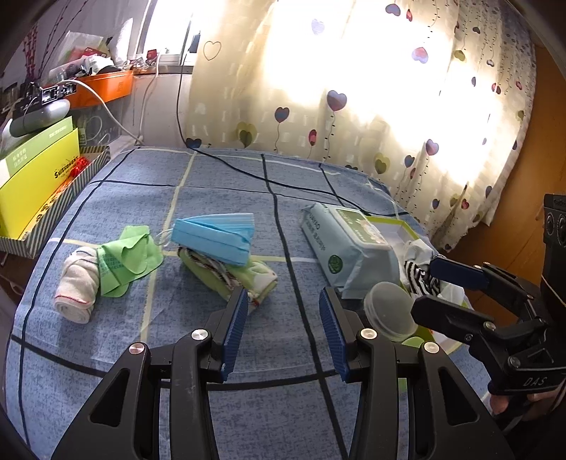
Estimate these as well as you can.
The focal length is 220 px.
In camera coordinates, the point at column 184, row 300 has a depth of 0.205 m.
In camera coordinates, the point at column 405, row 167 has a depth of 0.624 m.
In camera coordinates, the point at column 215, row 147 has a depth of 0.536 m.
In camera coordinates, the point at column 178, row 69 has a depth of 0.427 m.
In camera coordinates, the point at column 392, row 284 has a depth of 0.222 m.
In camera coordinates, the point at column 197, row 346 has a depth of 0.069 m.
